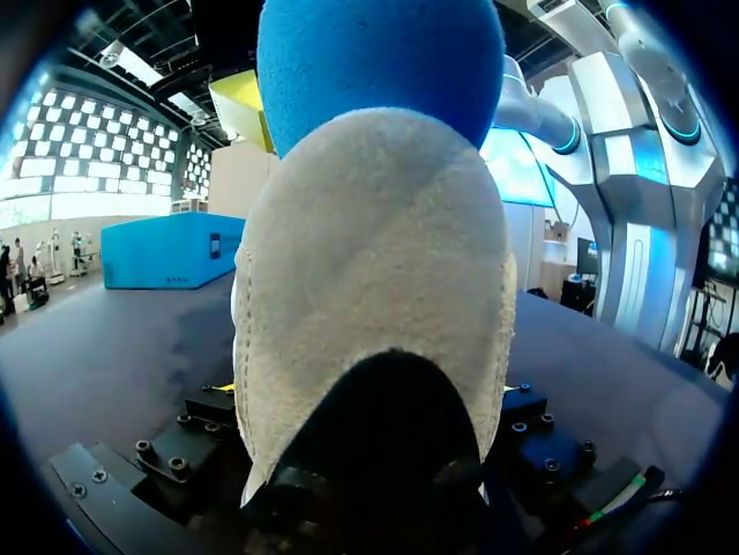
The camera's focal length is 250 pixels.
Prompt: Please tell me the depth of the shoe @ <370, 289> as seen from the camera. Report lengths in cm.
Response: 5.3 cm

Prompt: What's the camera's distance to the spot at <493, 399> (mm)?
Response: 61 mm

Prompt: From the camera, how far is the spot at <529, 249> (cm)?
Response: 231.6 cm

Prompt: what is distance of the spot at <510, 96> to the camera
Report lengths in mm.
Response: 322 mm

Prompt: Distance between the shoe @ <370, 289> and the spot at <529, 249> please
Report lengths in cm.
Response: 294.1 cm

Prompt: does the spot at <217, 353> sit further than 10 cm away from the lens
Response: yes

